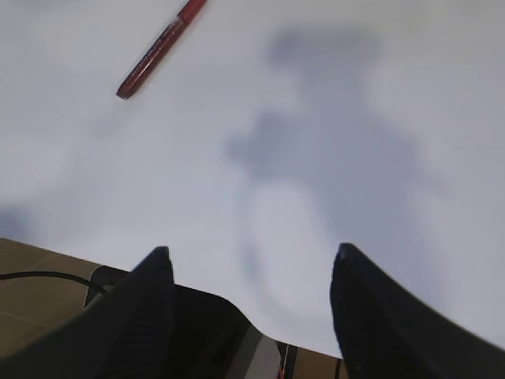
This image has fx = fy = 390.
Query: Sideways, where's the glue at (160, 47) compared to the fingertips?
Result: 8.1 cm to the left.
Query: Ignoring left-right and up-down, how far ahead of the fingers along the gripper's axis is the glue at (160, 47)?
Result: About 29.7 cm.
Query: In the wrist cam, what up/down offset separates the end effector's pointing axis from the glue at (160, 47)?
Result: 2.9 cm up.
